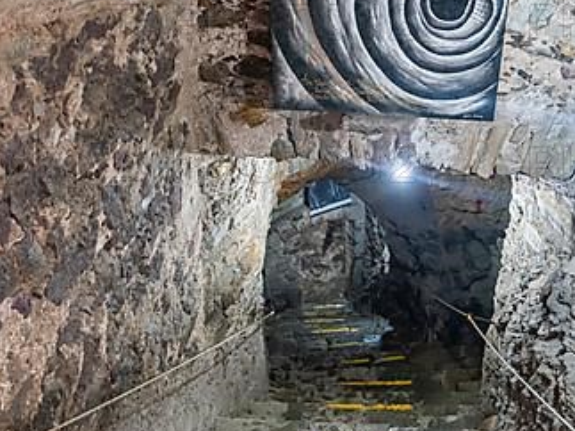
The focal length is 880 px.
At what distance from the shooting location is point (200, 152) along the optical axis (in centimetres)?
326

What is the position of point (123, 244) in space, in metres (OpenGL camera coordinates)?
(-0.51, -0.09, -2.81)

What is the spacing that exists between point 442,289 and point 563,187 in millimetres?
3961

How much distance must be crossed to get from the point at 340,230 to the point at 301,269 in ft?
1.84

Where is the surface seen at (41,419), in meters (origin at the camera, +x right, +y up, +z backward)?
(-0.62, -0.52, -2.29)

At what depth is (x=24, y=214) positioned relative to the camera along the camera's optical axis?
7.23 feet

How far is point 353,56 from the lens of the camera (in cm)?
293

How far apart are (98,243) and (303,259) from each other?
244 inches

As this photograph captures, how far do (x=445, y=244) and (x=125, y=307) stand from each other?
429 centimetres

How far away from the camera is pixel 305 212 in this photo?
8.76 meters

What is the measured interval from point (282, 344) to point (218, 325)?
3.39m

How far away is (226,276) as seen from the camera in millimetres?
4021

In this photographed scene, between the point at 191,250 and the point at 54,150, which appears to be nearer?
the point at 54,150

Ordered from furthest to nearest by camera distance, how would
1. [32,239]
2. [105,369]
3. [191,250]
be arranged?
[191,250] → [105,369] → [32,239]

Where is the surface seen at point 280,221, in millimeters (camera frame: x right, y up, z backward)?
(-67, -62, -8705)

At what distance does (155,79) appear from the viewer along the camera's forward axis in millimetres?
2914

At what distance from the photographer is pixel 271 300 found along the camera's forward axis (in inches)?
336

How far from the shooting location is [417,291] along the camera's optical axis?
7.40 m

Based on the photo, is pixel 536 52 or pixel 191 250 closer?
pixel 536 52

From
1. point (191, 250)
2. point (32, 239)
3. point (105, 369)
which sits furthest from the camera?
point (191, 250)

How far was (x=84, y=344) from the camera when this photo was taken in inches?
101

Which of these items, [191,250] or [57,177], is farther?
[191,250]

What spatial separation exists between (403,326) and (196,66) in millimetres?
4930
